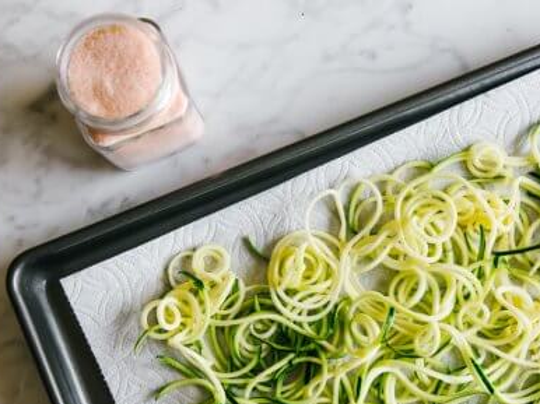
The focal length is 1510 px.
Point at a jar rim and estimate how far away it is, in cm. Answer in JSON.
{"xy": [139, 113], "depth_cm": 74.9}
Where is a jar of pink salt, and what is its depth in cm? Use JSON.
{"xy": [126, 90], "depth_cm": 75.3}
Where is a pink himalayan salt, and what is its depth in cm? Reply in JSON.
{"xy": [114, 71], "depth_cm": 75.6}
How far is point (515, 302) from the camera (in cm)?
78.9
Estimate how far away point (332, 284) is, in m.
0.788
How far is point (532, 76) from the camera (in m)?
0.799
